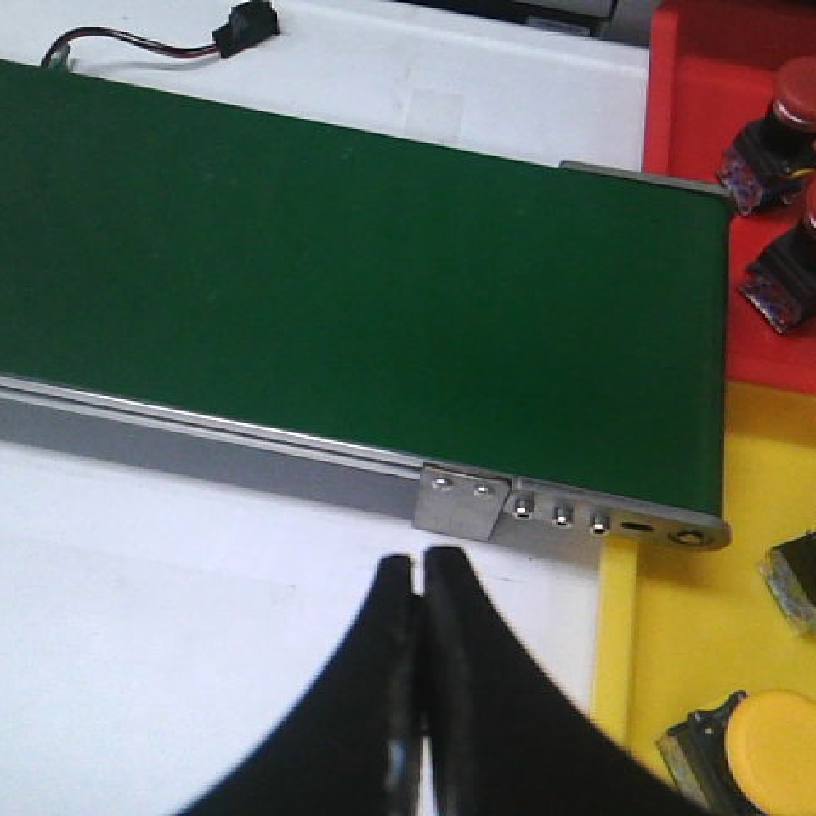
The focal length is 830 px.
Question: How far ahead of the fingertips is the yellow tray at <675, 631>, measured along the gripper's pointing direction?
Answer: 18.8 cm or so.

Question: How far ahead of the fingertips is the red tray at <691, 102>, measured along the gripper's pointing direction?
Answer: 41.5 cm or so.

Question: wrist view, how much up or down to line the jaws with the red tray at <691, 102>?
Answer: You need 5.6 cm up.

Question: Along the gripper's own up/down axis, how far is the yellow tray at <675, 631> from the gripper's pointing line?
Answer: You need 14.3 cm down.

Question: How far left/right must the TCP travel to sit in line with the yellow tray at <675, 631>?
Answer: I'd say 10.5 cm right.

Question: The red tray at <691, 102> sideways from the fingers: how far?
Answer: Looks like 16.0 cm right.

